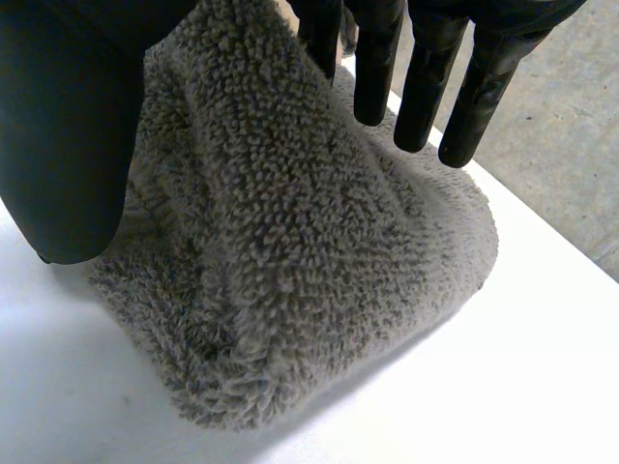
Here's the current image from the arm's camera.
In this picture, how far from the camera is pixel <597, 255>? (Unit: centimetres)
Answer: Around 51.8 cm.
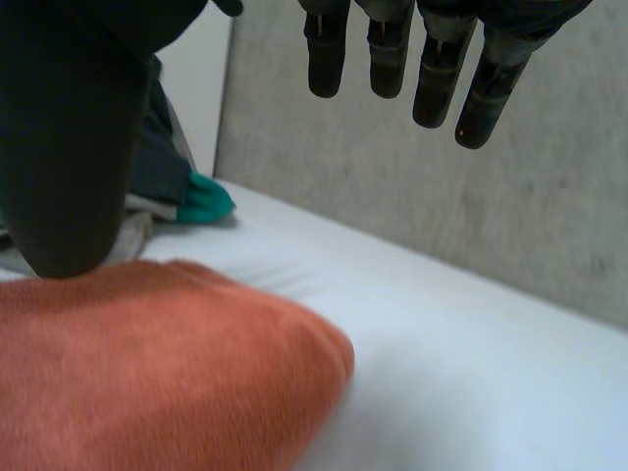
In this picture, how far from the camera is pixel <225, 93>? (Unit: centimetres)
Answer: Around 89.5 cm.
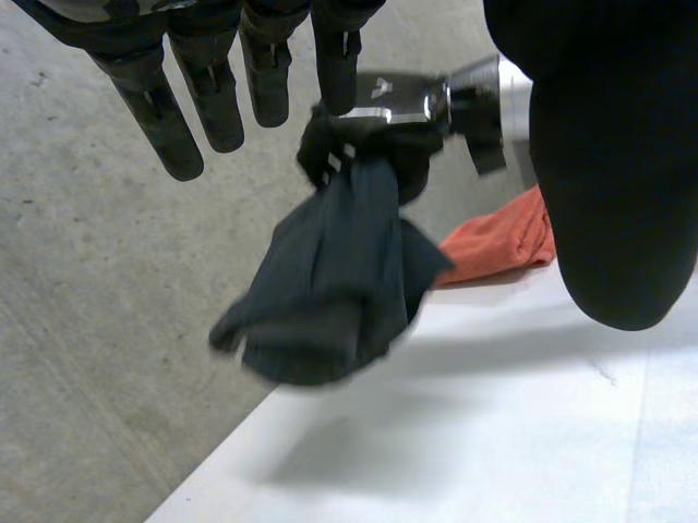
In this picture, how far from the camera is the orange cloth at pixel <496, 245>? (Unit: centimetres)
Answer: Around 60.7 cm.
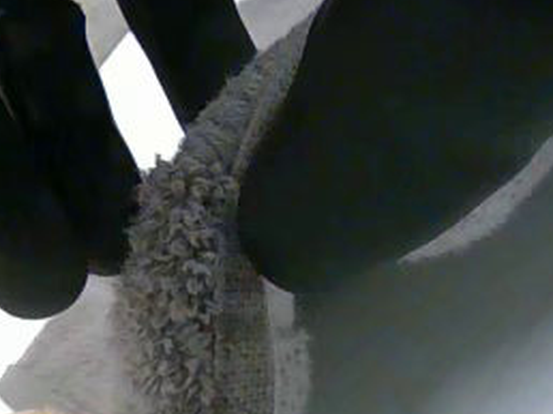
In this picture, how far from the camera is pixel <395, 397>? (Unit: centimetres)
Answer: Around 26.7 cm.
